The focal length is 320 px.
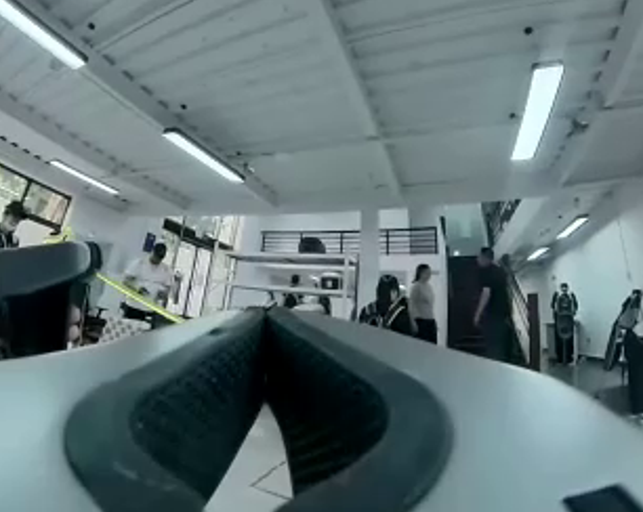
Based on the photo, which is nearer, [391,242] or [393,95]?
[393,95]

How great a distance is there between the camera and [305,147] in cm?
322.9

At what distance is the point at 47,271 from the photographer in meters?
0.189

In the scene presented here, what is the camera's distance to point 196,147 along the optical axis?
103.27 inches

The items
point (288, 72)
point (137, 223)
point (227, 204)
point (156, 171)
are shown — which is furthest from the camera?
point (137, 223)

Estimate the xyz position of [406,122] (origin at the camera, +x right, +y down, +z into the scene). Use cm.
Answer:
(82.6, -118.8, 276.2)

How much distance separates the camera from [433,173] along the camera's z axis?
12.496ft

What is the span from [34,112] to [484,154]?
17.774 feet

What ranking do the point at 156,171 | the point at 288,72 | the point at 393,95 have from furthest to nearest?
the point at 156,171
the point at 393,95
the point at 288,72

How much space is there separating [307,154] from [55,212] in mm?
4876

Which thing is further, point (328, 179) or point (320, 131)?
point (328, 179)

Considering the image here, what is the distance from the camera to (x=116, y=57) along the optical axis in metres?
1.908

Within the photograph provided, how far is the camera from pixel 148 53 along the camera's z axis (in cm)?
188.4

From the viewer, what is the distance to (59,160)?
3447mm

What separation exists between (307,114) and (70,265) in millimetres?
2779

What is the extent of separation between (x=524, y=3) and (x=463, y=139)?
5.378 feet

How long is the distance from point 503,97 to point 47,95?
14.949ft

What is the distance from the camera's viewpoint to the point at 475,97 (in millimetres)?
2328

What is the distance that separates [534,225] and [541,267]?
1.898 metres

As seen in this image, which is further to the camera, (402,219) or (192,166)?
(402,219)

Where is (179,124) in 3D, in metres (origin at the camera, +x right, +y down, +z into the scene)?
(-1.452, -1.291, 2.832)

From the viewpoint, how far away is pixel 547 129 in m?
2.694

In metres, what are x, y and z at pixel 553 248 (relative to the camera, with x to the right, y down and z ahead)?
(4.714, 0.122, 6.086)
